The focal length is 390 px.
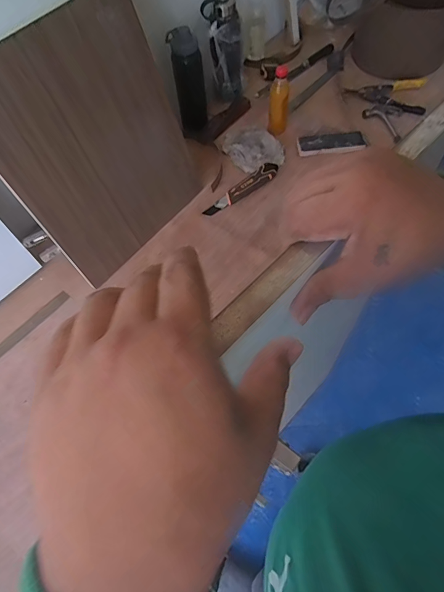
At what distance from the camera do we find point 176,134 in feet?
3.012

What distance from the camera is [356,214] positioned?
22.6 centimetres

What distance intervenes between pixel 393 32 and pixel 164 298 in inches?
55.27

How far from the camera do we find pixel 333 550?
0.262 metres

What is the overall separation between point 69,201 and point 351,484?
0.701 m

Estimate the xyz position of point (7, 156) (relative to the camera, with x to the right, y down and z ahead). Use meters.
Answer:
(-0.367, -0.238, 0.668)

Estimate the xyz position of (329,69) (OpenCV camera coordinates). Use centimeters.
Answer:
(34.6, -72.8, 125.8)

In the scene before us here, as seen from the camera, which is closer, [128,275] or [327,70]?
[128,275]

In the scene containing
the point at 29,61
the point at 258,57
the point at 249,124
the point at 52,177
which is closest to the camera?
the point at 29,61

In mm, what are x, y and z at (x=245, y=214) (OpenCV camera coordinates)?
(61, -208, 1005)

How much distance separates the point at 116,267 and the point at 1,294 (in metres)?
0.270

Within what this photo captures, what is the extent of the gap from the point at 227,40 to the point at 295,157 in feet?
1.203

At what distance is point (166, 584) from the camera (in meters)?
0.122

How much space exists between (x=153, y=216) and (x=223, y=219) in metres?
0.173

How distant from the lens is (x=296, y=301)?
0.272 metres

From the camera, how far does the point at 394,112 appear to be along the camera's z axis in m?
1.129

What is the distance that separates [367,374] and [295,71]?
106.9cm

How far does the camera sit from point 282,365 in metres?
0.192

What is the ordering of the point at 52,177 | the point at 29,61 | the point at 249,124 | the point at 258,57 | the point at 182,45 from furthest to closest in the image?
the point at 258,57 → the point at 249,124 → the point at 182,45 → the point at 52,177 → the point at 29,61

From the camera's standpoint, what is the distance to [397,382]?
1.409m

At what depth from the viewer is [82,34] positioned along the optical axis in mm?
684

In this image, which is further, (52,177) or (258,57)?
(258,57)

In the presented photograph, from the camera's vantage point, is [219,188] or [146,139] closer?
[146,139]
